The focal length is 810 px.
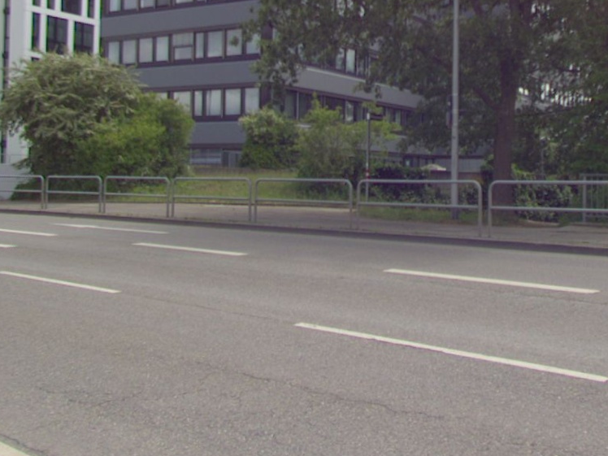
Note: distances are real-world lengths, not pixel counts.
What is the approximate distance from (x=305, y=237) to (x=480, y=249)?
4093 millimetres

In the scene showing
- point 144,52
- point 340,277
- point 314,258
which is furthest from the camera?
point 144,52

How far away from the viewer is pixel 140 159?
2918cm

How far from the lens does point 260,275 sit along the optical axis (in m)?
10.7

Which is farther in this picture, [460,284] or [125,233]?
[125,233]

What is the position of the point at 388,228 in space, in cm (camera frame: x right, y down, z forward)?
(189, -1, 1800)

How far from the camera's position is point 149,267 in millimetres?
12009

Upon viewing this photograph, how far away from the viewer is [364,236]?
15.8 meters

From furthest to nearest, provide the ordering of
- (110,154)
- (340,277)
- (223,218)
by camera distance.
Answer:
(110,154) > (223,218) > (340,277)

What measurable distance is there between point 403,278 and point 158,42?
42.2 metres

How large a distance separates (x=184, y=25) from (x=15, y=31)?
24.2m

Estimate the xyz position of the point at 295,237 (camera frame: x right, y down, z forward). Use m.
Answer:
(-0.15, 0.18, 16.57)

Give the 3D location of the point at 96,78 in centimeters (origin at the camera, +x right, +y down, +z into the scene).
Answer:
(-796, -562, 3156)

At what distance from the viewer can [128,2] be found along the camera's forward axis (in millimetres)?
53422

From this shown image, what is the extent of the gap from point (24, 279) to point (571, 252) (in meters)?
8.07

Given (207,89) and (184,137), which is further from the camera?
(207,89)

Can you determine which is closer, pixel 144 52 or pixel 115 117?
pixel 115 117

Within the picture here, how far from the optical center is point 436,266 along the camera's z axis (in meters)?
11.7

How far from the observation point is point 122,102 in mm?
31627

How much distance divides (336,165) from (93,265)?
62.7ft

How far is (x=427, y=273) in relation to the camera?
1078cm

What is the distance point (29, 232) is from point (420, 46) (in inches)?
412

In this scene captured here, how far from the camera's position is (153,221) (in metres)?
20.7
